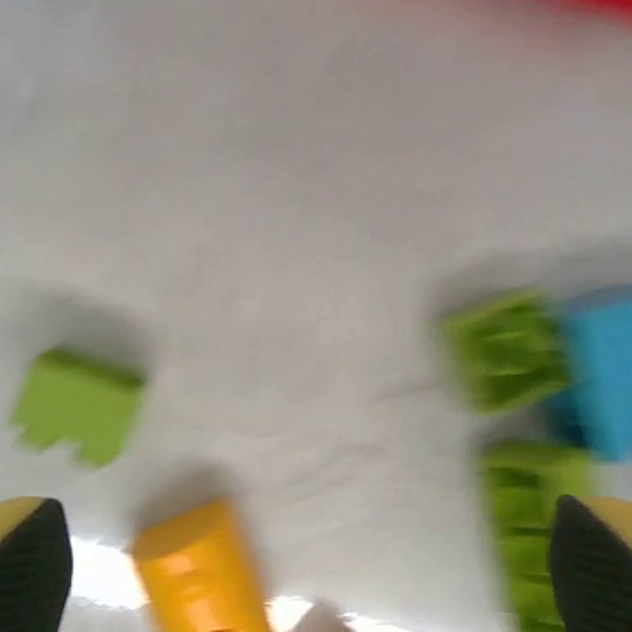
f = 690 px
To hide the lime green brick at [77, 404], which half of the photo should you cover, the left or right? left
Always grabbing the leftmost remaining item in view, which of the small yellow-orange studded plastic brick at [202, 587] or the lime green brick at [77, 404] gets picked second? the small yellow-orange studded plastic brick
